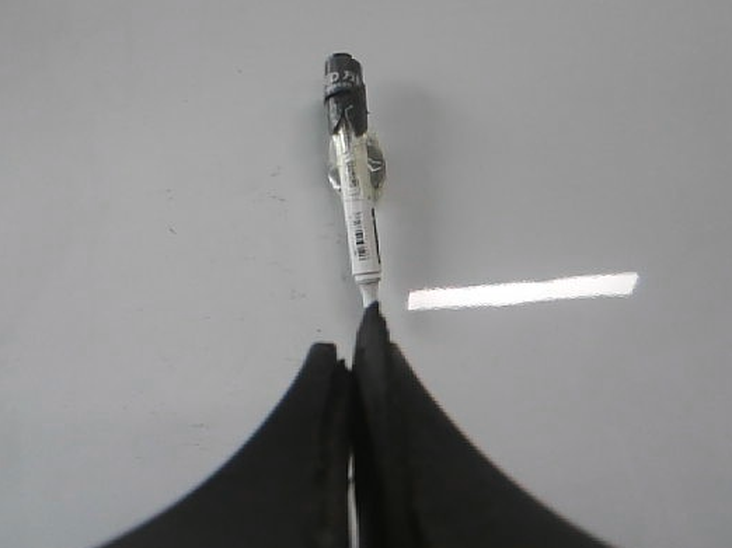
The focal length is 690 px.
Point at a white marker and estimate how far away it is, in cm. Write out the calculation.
Pixel: (359, 217)
Edge pixels: (328, 180), (384, 177)
Size in the image = √((384 − 328)² + (180 − 177)²) = 56 px
Physical size ≈ 2.9 cm
Distance from the camera = focal length × physical size / size in the image = 690 × 2.9 / 56 = 35.7 cm
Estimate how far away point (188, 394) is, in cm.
34.5
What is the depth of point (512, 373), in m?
0.349
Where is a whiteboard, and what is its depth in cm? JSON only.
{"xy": [119, 140], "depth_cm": 36.5}
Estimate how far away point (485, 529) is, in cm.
6.7
